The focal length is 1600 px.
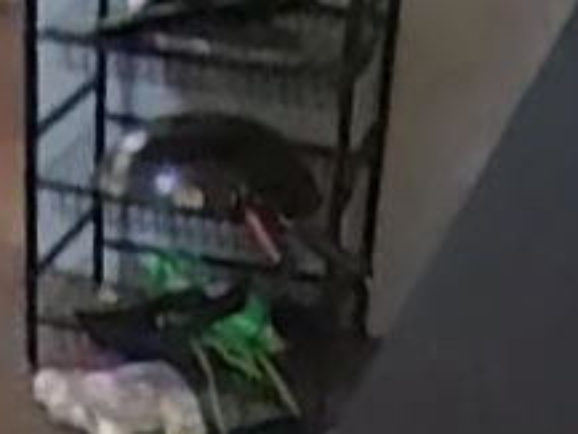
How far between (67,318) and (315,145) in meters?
0.675

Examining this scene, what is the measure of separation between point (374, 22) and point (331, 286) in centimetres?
41.1

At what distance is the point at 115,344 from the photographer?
2.701m

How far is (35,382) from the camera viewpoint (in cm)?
254.2

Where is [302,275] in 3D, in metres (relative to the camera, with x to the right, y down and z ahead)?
(0.020, 0.090, 2.458)

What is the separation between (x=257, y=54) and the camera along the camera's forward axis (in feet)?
7.520

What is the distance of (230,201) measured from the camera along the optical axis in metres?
2.342

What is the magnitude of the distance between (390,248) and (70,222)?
1.918 ft

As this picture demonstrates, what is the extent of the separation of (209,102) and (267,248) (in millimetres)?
241

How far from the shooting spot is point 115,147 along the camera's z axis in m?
2.608

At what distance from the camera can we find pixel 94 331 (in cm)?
275.0

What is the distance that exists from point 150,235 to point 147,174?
0.207m

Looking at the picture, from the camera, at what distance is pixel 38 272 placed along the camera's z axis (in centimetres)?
285.6

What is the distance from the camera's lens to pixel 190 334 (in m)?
2.656

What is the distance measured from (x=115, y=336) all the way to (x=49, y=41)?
0.550 m

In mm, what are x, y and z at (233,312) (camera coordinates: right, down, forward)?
(-88, 151, 2512)

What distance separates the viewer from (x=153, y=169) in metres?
2.405

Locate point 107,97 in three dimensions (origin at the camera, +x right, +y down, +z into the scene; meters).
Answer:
(-0.276, -0.182, 2.454)
